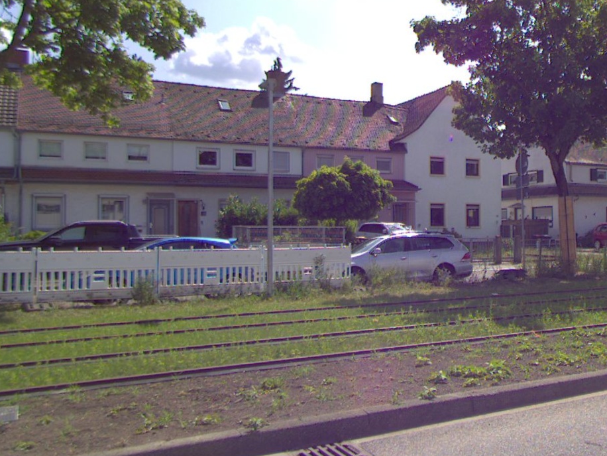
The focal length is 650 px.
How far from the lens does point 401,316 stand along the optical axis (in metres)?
10.5

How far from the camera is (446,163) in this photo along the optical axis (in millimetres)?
37908

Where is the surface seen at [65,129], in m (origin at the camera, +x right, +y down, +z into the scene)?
(-10.17, -4.17, 31.18)

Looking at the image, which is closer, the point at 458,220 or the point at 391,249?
the point at 391,249

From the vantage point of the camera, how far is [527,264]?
19.0 m

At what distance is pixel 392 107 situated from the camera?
40957 millimetres

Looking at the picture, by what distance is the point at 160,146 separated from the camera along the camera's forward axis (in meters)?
32.5

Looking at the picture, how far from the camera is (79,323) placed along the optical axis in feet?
35.5

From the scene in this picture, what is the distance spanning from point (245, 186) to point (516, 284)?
20.6 metres

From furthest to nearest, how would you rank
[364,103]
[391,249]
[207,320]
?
[364,103], [391,249], [207,320]

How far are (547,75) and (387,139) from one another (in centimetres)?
1944

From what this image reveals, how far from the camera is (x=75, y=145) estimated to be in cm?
3134

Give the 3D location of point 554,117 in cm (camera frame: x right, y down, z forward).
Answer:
(701, -298, 1733)

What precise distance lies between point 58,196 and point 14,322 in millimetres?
21155

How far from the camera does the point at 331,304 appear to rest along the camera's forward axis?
40.2ft

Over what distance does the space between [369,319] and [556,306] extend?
133 inches

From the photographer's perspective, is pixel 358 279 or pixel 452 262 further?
pixel 452 262

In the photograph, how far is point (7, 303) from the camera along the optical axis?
13.0 m

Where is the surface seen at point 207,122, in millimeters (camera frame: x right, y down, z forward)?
(-4625, -5081, 34089)

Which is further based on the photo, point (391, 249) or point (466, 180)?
point (466, 180)

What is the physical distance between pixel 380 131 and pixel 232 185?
9.45m

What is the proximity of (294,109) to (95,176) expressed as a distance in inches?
446

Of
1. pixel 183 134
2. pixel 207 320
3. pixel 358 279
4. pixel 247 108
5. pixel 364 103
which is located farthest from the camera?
pixel 364 103
